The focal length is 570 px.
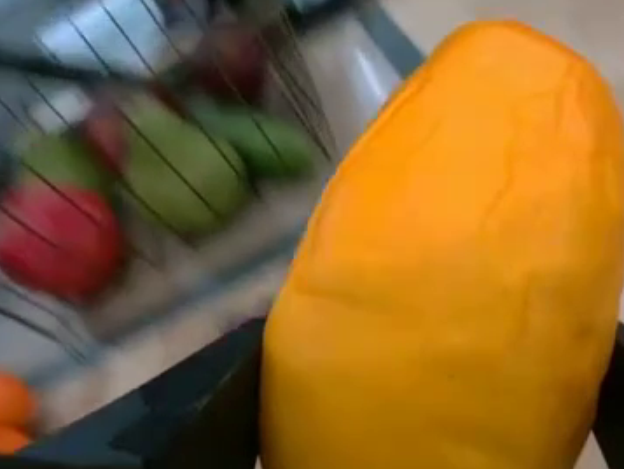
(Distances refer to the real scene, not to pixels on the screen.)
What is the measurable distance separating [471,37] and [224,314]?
0.894ft

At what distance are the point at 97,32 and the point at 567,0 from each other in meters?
1.977

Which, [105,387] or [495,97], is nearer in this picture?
[495,97]

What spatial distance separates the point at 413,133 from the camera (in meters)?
0.089

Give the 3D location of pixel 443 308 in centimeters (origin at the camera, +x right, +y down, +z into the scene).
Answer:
(1.8, 1.0, 7.6)

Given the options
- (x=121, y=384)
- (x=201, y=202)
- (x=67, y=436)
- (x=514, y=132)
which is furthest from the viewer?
(x=201, y=202)

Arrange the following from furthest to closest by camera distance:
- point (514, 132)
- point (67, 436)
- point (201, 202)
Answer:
point (201, 202) → point (514, 132) → point (67, 436)

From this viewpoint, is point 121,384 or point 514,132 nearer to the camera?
point 514,132

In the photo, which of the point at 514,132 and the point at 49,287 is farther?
the point at 49,287

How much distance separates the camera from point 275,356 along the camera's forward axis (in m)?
0.089

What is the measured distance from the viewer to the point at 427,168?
8.4 cm

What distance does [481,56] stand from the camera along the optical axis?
0.095 metres

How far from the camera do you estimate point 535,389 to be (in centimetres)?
7.4

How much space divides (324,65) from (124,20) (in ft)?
5.917

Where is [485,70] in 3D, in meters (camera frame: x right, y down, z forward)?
(0.029, -0.027, 0.092)

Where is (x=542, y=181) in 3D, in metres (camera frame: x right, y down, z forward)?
(0.034, -0.008, 0.080)

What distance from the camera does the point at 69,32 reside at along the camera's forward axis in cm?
205.2

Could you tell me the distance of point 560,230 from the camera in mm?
77

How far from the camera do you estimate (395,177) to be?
85mm

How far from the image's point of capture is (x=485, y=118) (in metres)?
0.087

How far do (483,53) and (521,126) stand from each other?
0.058 feet

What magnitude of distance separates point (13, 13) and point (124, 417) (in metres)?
5.779

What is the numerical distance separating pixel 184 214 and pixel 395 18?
0.268 meters
